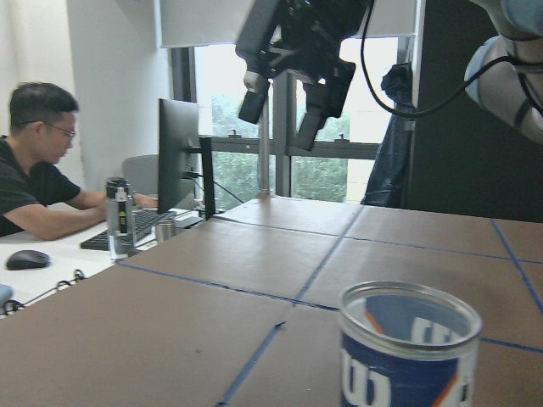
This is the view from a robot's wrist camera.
Estimate the camera's range to the surface at [291, 350]. 21.6 inches
For the surface at [303, 324] and the surface at [245, 265], which is farther from the camera? the surface at [245, 265]
Tell me the distance from the viewpoint to the surface at [517, 266]. 34.7 inches
So how far away from us is the surface at [402, 316] in this picture? 10.1 inches
